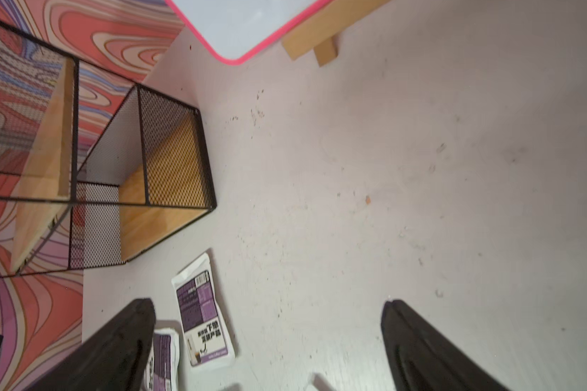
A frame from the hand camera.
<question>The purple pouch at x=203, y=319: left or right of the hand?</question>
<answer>left</answer>
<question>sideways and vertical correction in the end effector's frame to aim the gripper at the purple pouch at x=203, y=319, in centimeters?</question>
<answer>left 9.3 cm / down 20.4 cm</answer>
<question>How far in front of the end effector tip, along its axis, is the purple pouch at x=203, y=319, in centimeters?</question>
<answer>13.7 cm</answer>
